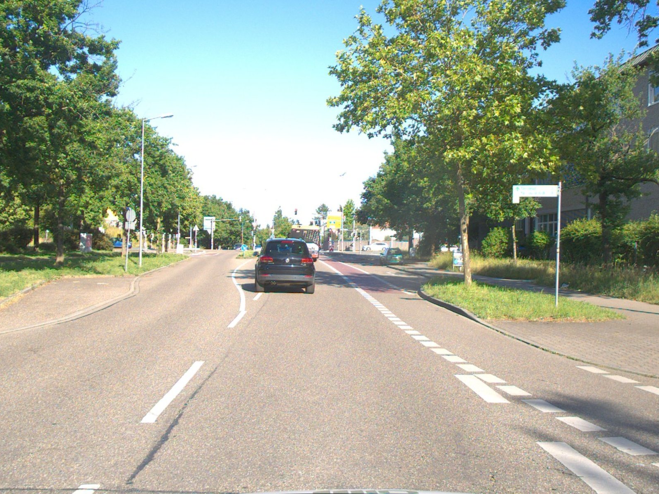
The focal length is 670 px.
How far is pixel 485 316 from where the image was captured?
48.2ft

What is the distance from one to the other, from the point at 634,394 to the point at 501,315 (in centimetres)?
732

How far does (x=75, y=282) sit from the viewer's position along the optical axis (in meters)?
24.6

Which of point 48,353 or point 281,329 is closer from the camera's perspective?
point 48,353

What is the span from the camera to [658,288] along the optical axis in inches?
748

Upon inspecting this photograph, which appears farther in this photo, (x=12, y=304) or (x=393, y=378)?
(x=12, y=304)

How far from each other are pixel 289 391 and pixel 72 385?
7.78ft

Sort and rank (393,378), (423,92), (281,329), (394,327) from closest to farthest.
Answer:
(393,378), (281,329), (394,327), (423,92)

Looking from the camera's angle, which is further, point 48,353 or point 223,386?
point 48,353

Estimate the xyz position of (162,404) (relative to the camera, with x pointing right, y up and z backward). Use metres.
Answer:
(-1.60, -1.44, -6.39)

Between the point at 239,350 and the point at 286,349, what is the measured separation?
71 cm

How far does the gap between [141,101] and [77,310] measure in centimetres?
1002

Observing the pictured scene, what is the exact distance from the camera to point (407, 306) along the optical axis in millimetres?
17247

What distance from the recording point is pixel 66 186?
31905 mm

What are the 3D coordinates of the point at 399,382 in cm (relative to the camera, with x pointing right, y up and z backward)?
(81, -150, -773)

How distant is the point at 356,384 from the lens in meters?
7.54

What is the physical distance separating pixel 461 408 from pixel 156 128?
44222mm

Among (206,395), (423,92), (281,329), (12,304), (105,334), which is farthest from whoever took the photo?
(423,92)

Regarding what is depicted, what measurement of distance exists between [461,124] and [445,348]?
11363 mm

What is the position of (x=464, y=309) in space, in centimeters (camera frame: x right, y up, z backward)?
(322, -142, -1590)

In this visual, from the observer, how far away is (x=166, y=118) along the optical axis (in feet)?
128

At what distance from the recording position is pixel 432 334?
39.4 ft

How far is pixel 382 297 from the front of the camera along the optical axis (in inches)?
801
